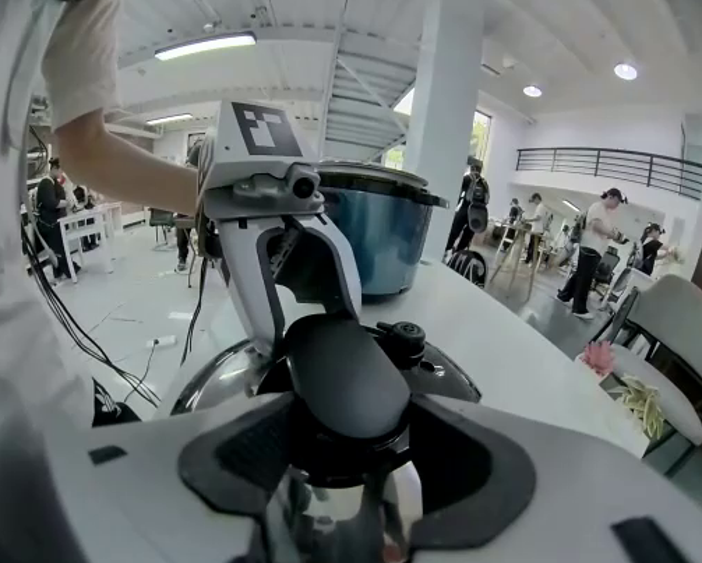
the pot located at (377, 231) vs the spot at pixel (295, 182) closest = spot at pixel (295, 182)
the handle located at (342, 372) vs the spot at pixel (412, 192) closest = handle located at (342, 372)
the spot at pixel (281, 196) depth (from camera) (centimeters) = 15.5
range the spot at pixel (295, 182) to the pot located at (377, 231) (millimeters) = 154
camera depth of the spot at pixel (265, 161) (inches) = 5.3
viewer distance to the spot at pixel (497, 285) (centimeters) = 230.1
